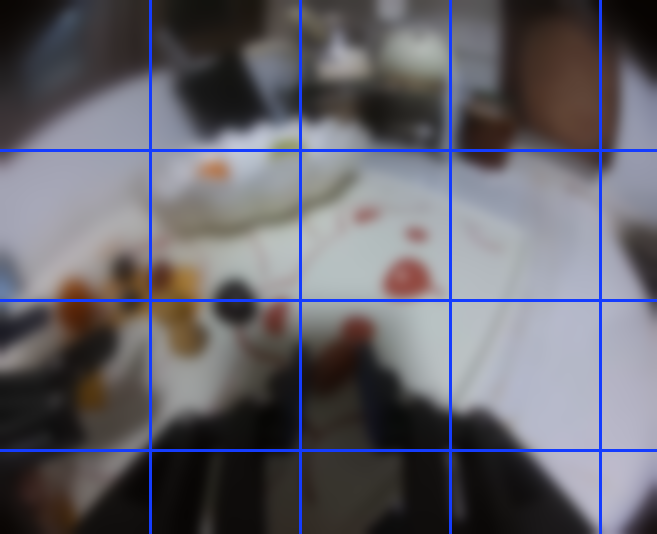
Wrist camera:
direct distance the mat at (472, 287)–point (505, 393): 8 cm.
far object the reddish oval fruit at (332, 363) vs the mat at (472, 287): The mat.
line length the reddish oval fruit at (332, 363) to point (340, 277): 7 cm.
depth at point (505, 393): 11 cm.
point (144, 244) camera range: 24 cm.
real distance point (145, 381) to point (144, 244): 19 cm.
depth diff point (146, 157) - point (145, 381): 25 cm.
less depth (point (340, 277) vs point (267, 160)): Point (340, 277).
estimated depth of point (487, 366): 12 cm.
